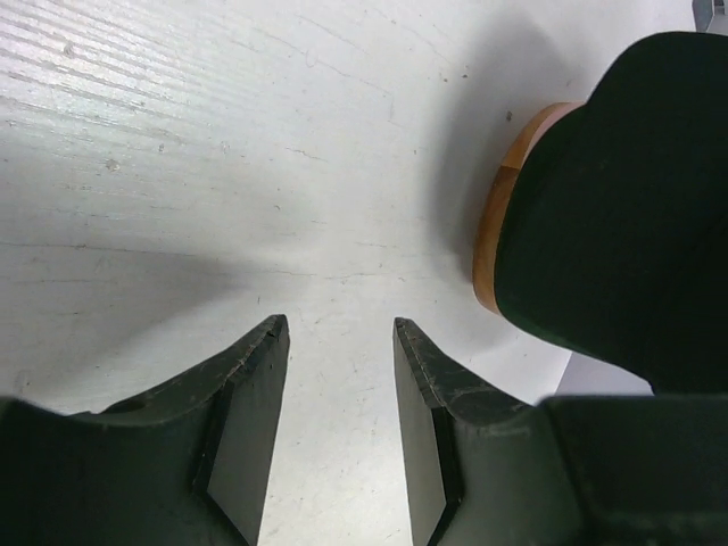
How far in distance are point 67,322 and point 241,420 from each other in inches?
2.50

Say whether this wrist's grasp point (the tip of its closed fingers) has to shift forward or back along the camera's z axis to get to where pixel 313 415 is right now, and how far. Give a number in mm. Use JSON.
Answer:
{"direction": "forward", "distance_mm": 75}

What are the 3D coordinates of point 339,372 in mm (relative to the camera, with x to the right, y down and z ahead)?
(-8, 48, 227)

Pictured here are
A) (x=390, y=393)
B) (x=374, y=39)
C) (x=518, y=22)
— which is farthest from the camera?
(x=390, y=393)

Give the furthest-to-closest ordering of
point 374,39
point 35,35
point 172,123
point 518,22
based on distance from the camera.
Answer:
point 518,22 > point 374,39 > point 172,123 > point 35,35

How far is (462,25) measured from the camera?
196mm

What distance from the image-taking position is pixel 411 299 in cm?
25.0

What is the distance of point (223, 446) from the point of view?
0.283ft

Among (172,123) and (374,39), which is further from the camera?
(374,39)

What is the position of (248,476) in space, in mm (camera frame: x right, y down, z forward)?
(-25, 47, 106)

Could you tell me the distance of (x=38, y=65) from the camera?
9.9 centimetres

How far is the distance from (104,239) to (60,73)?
0.042m

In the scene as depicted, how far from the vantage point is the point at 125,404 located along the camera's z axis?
78 mm

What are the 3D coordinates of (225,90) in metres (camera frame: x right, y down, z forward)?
(-0.038, -0.055, 0.132)

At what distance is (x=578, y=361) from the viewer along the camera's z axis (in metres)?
0.646

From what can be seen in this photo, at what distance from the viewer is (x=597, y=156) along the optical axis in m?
0.194

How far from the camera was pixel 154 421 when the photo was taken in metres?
0.062

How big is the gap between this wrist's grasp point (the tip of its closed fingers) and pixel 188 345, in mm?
54

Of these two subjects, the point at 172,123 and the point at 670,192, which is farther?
the point at 670,192

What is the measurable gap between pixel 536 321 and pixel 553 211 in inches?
2.28

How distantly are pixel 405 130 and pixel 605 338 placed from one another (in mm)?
141

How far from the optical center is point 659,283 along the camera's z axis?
20.4 centimetres

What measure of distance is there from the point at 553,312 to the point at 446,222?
0.072 metres

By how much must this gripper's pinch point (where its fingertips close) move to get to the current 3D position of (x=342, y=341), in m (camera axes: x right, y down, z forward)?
(-0.001, 0.015, 0.070)

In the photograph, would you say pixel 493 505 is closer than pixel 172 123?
Yes

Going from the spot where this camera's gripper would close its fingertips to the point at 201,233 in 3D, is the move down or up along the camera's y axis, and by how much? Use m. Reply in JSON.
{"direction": "up", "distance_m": 0.031}

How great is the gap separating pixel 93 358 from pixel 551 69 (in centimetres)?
28.2
